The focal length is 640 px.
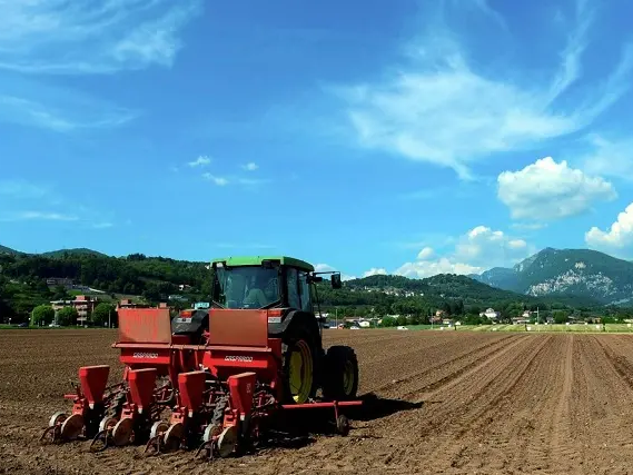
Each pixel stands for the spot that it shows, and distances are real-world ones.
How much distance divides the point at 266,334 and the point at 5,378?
10784mm

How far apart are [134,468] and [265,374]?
7.26 feet

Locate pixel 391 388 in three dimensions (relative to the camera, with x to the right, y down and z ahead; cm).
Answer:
(181, 368, 1557)

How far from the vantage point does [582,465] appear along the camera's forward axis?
7177 millimetres

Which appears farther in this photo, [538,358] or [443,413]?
[538,358]

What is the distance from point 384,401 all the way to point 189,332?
5.08 metres

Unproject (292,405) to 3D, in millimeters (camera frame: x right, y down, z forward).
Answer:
(-329, 2287, 8803)

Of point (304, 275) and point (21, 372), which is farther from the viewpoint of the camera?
point (21, 372)

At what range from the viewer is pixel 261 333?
29.1 ft

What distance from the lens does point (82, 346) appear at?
34556 mm

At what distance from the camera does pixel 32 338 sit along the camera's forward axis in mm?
41995

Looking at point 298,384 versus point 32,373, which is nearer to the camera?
point 298,384

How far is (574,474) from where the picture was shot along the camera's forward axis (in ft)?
22.1

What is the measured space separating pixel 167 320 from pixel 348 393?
151 inches

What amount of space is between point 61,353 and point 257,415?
22770 mm

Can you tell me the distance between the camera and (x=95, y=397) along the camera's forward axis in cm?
868

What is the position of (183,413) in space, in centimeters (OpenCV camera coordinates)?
(-161, 213, 792)

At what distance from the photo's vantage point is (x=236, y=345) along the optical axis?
8985 mm

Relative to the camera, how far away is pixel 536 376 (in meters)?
18.5

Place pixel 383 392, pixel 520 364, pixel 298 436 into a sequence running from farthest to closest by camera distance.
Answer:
pixel 520 364 → pixel 383 392 → pixel 298 436

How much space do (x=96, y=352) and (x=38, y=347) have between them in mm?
4632

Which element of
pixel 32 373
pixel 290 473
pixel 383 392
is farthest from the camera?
pixel 32 373

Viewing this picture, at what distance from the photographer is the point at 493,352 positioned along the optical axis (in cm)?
3126
